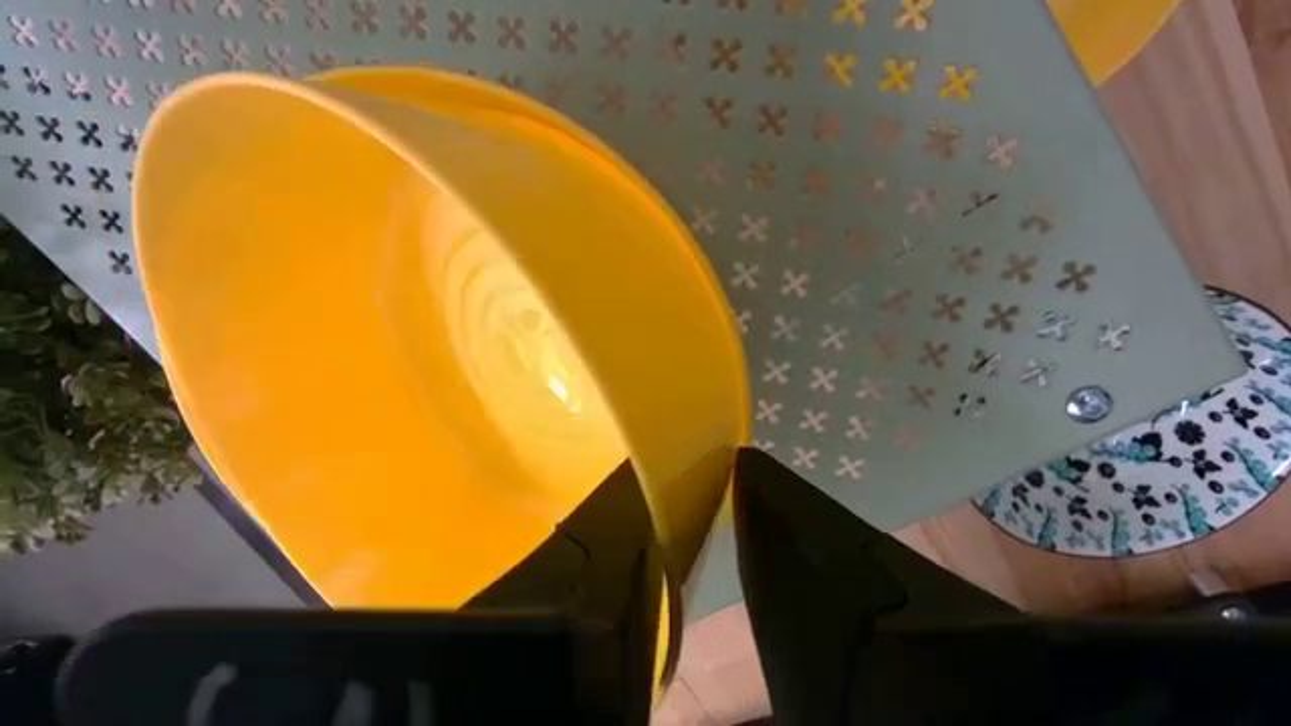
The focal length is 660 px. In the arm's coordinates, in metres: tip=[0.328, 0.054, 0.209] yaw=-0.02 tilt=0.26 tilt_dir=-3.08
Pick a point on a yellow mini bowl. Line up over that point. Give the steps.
Yellow mini bowl: at (446, 323)
Going straight down, the gripper lands at: (711, 483)
Gap right in the picture ≈ -0.071 m
Gap up in the picture ≈ 0.012 m
Picture right, in the arm's axes = (cos(yaw), sin(yaw)) = (cos(-0.02), sin(-0.02)) = (1.000, -0.020)
Picture up, in the arm's axes = (-sin(yaw), cos(yaw)) = (0.020, 1.000)
Move = gap right · picture right + gap up · picture up = -0.071 · (1.000, -0.020) + 0.012 · (0.020, 1.000) = (-0.071, 0.013) m
Goal = tip + move = (0.328, 0.054) + (-0.071, 0.013) = (0.257, 0.067) m
Length of the move = √((-0.071)² + 0.013²) = 0.072 m
Lined up to begin with (within 0.02 m)? 0.072 ≥ 0.02, so no
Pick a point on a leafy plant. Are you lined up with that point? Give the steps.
Leafy plant: at (95, 440)
Going straight down, the gripper lands at: (711, 483)
Gap right in the picture ≈ -0.222 m
Gap up in the picture ≈ -0.044 m (as if seen from straight overhead; perspective puts the point's pixel above the landing spot)
Picture right, in the arm's axes = (cos(yaw), sin(yaw)) = (cos(-0.02), sin(-0.02)) = (1.000, -0.020)
Picture up, in the arm's axes = (-sin(yaw), cos(yaw)) = (0.020, 1.000)
Move = gap right · picture right + gap up · picture up = -0.222 · (1.000, -0.020) + (-0.044) · (0.020, 1.000) = (-0.223, -0.040) m
Goal = tip + move = (0.328, 0.054) + (-0.223, -0.040) = (0.105, 0.014) m
Length of the move = √((-0.223)² + (-0.040)²) = 0.227 m
Lined up (within 0.02 m)? 0.227 ≥ 0.02, so no
